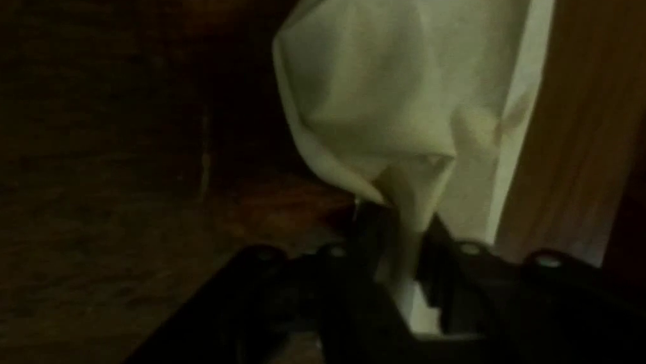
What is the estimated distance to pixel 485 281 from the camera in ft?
0.357

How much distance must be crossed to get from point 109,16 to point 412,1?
88 millimetres

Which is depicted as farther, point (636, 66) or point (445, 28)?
point (636, 66)

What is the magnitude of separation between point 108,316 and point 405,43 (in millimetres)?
144

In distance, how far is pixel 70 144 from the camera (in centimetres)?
14.4

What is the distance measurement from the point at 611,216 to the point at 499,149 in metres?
0.079

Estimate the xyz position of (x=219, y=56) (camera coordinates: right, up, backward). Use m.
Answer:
(-0.032, 0.039, -0.143)

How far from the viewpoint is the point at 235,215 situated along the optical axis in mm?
168

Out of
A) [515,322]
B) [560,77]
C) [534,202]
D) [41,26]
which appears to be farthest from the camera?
[534,202]

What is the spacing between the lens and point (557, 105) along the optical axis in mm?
180

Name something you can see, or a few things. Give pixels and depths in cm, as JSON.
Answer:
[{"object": "white cloth", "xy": [388, 68], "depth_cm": 14.6}]

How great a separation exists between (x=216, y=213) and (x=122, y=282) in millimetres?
43

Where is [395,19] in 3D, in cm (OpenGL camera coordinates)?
(2.2, 4.9, -14.1)

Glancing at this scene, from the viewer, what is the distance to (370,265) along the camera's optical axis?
4.91 inches

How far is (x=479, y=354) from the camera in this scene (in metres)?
0.093

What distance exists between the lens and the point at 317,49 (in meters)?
0.140

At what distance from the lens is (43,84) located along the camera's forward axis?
13.5 cm

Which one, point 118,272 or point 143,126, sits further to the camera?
point 118,272
